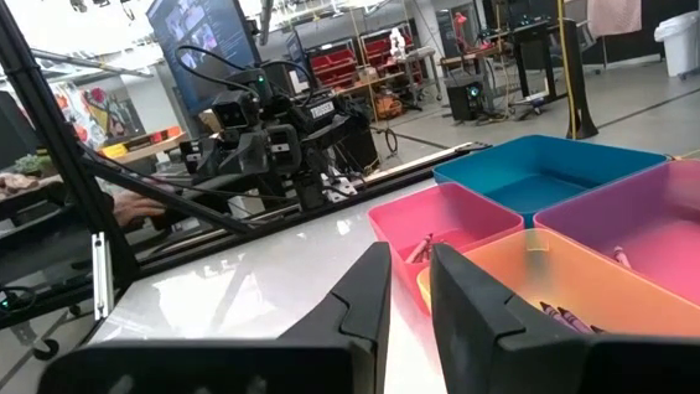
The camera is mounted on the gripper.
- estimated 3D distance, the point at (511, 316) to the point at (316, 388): 41 mm
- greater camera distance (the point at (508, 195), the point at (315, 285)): the point at (508, 195)
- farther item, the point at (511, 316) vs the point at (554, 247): the point at (554, 247)
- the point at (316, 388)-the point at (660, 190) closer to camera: the point at (316, 388)
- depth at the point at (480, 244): 366 mm
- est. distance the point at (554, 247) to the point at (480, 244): 64 mm
